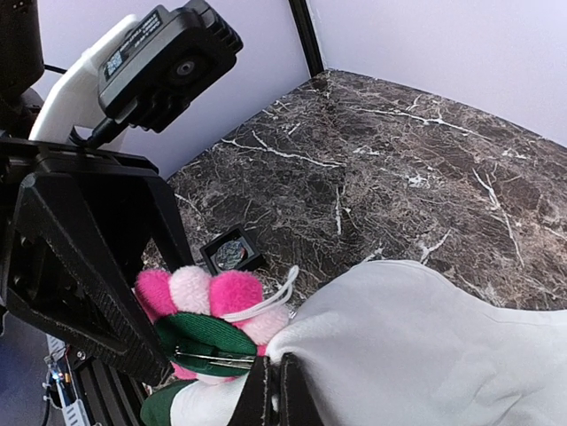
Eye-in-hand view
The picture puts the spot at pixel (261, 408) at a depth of 6.3 centimetres.
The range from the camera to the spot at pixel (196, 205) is 50.9 centimetres.
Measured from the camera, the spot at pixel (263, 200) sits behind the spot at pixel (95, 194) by 35.2 centimetres.
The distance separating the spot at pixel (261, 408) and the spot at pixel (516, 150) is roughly 52.3 centimetres.
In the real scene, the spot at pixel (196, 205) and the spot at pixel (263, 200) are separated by 12.4 centimetres, point to point.
